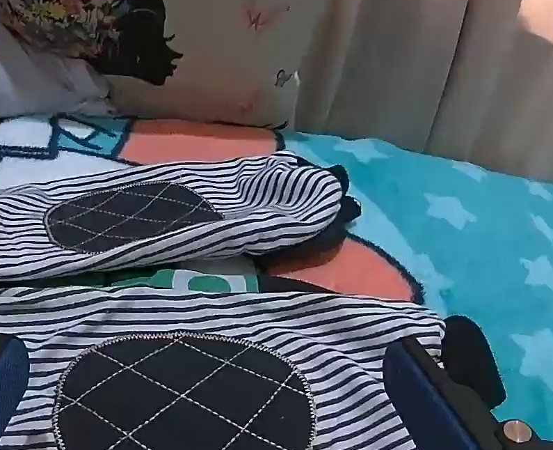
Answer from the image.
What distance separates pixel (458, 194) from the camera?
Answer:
Around 39.7 centimeters
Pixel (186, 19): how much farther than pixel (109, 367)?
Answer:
Around 12.2 centimeters
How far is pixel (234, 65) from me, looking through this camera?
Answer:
Around 33.1 centimeters
